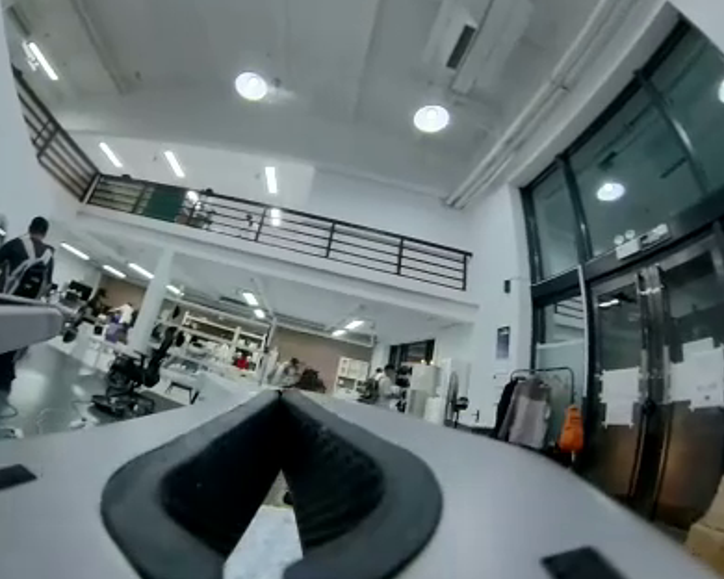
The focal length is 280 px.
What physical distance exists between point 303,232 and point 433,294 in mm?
2572

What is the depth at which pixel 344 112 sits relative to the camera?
483.2 centimetres

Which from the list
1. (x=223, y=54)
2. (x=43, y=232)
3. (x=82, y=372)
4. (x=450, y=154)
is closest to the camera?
(x=43, y=232)

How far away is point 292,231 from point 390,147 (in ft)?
8.829

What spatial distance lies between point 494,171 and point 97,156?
866.8 cm

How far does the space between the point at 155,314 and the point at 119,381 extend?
1.474 m

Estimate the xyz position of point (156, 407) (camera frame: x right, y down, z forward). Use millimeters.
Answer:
(-2681, 1746, 3082)

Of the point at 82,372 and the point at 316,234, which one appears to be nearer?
the point at 82,372

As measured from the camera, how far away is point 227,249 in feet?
14.917

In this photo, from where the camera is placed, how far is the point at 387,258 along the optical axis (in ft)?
17.528

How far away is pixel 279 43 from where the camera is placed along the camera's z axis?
11.529ft

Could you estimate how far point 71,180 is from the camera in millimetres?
3564

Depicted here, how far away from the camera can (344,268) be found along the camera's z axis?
485.1 centimetres

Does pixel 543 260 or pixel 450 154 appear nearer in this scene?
pixel 543 260

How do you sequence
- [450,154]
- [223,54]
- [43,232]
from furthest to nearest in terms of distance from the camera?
[450,154] > [223,54] > [43,232]

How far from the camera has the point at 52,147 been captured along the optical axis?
281.3cm

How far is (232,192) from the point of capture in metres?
5.273

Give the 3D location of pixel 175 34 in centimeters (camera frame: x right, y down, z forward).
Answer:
(-303.8, -458.3, 300.1)

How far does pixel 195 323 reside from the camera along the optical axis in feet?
16.079

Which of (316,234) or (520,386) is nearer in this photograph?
(520,386)

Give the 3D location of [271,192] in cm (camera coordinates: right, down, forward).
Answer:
(-183.2, -205.0, 542.3)

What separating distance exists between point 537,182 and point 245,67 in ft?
18.697

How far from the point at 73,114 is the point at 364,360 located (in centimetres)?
910.4
